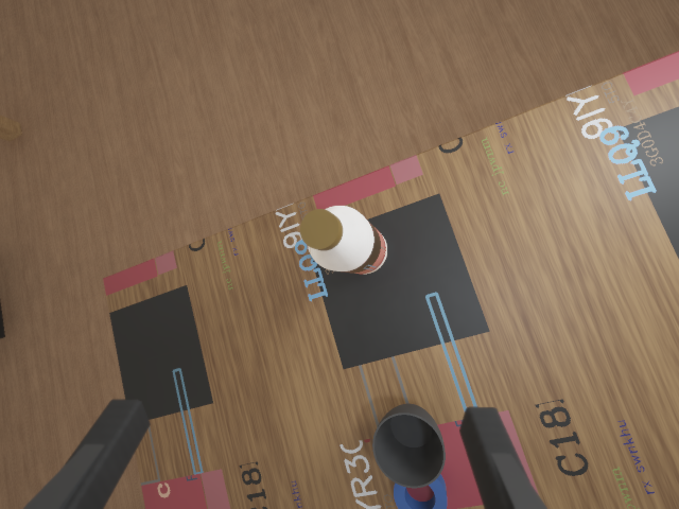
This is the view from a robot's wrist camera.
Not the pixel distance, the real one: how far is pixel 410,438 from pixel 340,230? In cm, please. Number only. 26.9
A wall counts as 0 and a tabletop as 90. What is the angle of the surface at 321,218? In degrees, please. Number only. 90
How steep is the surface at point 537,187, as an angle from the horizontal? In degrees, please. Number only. 0
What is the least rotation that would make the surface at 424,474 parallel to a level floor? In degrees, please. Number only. 85
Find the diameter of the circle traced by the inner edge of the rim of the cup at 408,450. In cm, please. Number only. 6.5
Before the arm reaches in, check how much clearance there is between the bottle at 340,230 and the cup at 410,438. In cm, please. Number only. 14.3
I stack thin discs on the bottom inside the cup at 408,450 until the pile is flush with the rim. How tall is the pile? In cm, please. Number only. 5.5
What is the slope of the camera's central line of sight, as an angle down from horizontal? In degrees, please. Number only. 74
